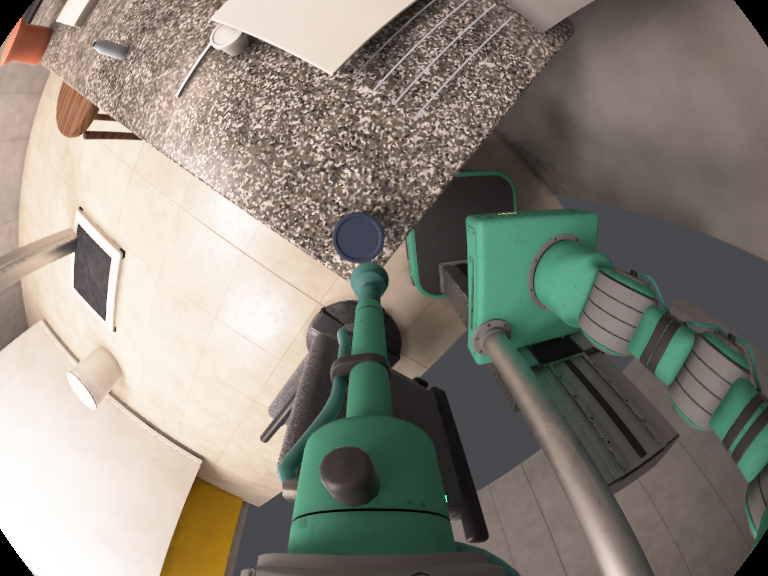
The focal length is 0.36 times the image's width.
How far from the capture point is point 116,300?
1.365 metres

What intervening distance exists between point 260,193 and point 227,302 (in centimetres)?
128.8

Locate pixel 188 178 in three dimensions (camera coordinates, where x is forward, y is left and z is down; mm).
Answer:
(1144, 1071, -600)

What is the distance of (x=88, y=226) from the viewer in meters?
1.098

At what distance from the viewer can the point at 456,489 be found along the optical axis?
0.595 m

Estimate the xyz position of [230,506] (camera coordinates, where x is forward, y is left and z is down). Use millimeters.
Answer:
(2295, 1957, 2786)

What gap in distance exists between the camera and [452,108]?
14.21 inches

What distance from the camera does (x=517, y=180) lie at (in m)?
1.250

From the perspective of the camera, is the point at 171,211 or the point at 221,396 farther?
the point at 221,396

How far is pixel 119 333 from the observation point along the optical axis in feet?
4.891

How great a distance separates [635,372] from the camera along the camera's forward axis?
70.38 inches

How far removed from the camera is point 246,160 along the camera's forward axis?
1.231 ft

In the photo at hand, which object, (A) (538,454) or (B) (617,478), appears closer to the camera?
(B) (617,478)

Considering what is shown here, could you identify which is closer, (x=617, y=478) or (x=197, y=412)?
(x=617, y=478)

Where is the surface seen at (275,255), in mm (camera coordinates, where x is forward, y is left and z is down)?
(1349, 569, -170)

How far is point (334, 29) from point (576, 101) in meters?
0.733

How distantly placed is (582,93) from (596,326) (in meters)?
0.680

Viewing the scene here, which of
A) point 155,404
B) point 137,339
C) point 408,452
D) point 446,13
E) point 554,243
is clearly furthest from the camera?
point 155,404

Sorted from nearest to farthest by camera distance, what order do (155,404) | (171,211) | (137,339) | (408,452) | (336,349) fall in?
(408,452), (336,349), (171,211), (137,339), (155,404)

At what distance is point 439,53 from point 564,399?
25.28 inches

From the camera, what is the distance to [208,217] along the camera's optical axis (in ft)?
4.068

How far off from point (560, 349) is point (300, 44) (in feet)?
2.472

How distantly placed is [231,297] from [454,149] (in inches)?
57.86
